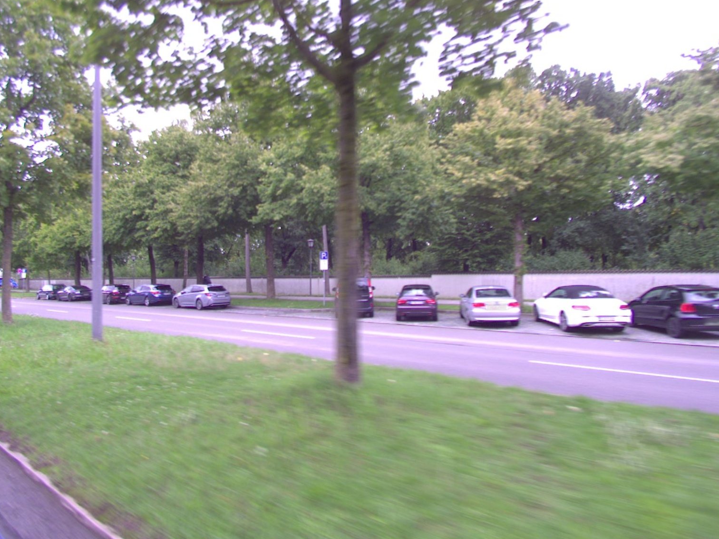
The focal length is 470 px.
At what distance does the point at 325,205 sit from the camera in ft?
81.1

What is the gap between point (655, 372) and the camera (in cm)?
821

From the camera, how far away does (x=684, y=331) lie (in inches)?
528

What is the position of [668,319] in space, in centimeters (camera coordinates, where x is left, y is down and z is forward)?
(-882, 138, 1393)

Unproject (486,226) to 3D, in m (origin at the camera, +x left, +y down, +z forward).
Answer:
(-8.61, -2.81, 32.76)

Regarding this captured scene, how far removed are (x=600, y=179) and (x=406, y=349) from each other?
41.7 feet

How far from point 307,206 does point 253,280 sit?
2490 cm

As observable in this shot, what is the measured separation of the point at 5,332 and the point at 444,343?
11047mm

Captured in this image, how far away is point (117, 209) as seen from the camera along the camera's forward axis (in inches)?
1274

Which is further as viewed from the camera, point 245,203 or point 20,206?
point 245,203

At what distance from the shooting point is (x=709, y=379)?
7.71m

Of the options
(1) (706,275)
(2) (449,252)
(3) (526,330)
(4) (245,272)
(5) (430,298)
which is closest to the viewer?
(3) (526,330)

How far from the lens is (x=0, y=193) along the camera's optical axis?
443 inches

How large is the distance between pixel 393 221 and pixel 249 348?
14.3 meters

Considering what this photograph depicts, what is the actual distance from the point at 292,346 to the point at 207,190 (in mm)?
17297

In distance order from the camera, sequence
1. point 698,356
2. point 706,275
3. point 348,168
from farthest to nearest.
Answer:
point 706,275 > point 698,356 > point 348,168

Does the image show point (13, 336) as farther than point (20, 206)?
No

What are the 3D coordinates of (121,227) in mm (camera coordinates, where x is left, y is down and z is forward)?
(17068, -2913, 33240)

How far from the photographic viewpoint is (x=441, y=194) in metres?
19.8

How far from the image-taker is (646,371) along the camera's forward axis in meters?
8.32

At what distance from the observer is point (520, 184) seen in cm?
1802

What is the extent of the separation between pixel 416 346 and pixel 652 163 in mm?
9217

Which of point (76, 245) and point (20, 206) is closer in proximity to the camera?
point (20, 206)
